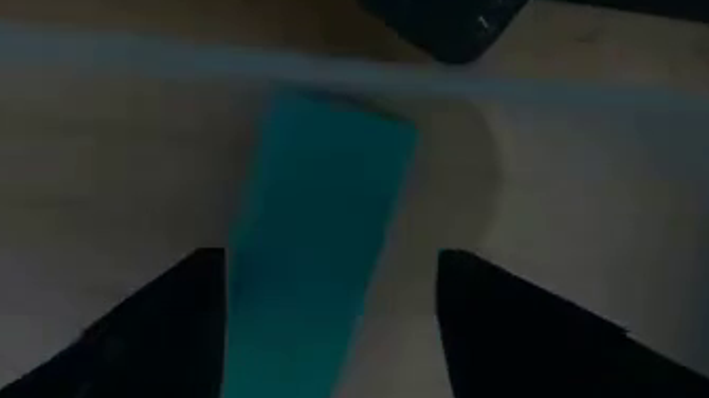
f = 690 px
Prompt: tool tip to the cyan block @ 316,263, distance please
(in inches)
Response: 0.5 in

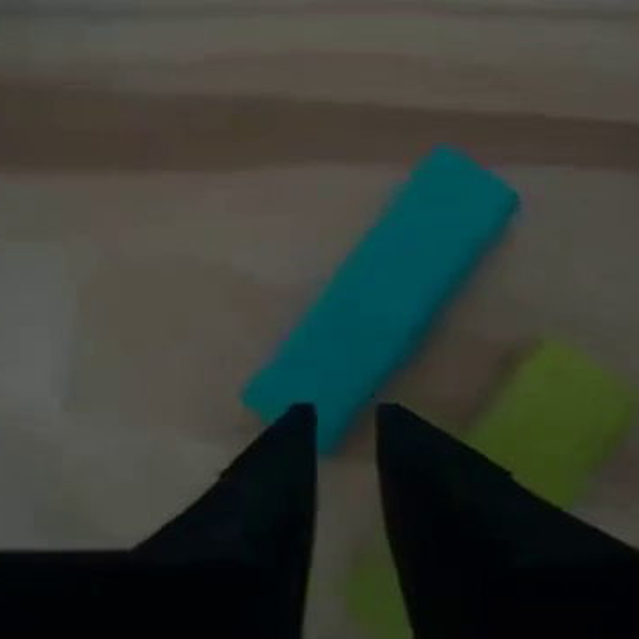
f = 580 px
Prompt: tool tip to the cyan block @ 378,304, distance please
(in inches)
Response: 1.3 in

